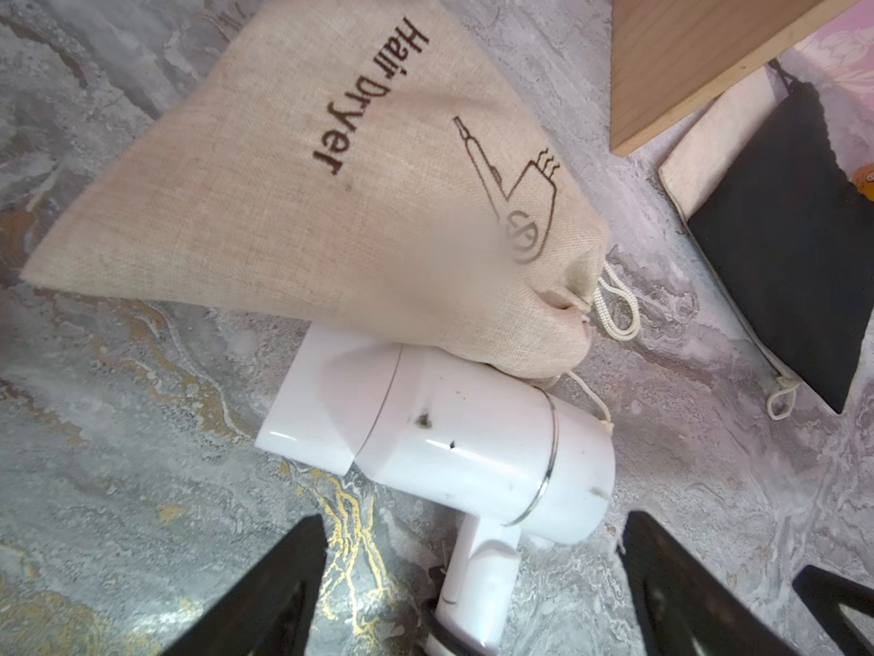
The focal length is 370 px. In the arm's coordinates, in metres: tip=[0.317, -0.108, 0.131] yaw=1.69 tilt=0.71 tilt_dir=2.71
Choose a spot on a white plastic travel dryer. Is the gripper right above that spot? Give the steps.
White plastic travel dryer: at (449, 431)
Where the gripper would land: (415, 473)
Offset right in the picture ~ 0.012 m
Offset up in the picture ~ 0.016 m
Picture right, in the arm's axes = (cos(yaw), sin(yaw)) = (cos(1.69), sin(1.69)) = (-0.119, 0.993)
Picture up, in the arm's axes = (-sin(yaw), cos(yaw)) = (-0.993, -0.119)
Move = offset right * picture right + offset up * picture up = 0.012 * (-0.119, 0.993) + 0.016 * (-0.993, -0.119) = (-0.017, 0.010) m
Goal = tip + move = (0.317, -0.108) + (-0.017, 0.010) = (0.300, -0.098) m
Distance to move = sqrt((-0.017)**2 + 0.010**2) = 0.01972 m
Lined up (within 0.02 m)? 0.01972 < 0.02, so yes
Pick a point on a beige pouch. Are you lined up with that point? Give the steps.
Beige pouch: at (351, 187)
Where the gripper would land: (415, 473)
Offset right in the picture ~ -0.032 m
Offset up in the picture ~ 0.097 m
Picture right, in the arm's axes = (cos(yaw), sin(yaw)) = (cos(1.69), sin(1.69)) = (-0.119, 0.993)
Picture up, in the arm's axes = (-sin(yaw), cos(yaw)) = (-0.993, -0.119)
Move = offset right * picture right + offset up * picture up = -0.032 * (-0.119, 0.993) + 0.097 * (-0.993, -0.119) = (-0.093, -0.043) m
Goal = tip + move = (0.317, -0.108) + (-0.093, -0.043) = (0.224, -0.151) m
Distance to move = sqrt((-0.093)**2 + (-0.043)**2) = 0.102 m
Lined up (within 0.02 m)? 0.102 >= 0.02, so no
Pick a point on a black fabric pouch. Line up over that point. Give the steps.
Black fabric pouch: at (788, 230)
Where the gripper would land: (415, 473)
Offset right in the picture ~ 0.365 m
Offset up in the picture ~ 0.161 m
Picture right, in the arm's axes = (cos(yaw), sin(yaw)) = (cos(1.69), sin(1.69)) = (-0.119, 0.993)
Picture up, in the arm's axes = (-sin(yaw), cos(yaw)) = (-0.993, -0.119)
Move = offset right * picture right + offset up * picture up = 0.365 * (-0.119, 0.993) + 0.161 * (-0.993, -0.119) = (-0.203, 0.343) m
Goal = tip + move = (0.317, -0.108) + (-0.203, 0.343) = (0.114, 0.235) m
Distance to move = sqrt((-0.203)**2 + 0.343**2) = 0.399 m
Lined up before moving (within 0.02 m)? 0.399 >= 0.02, so no
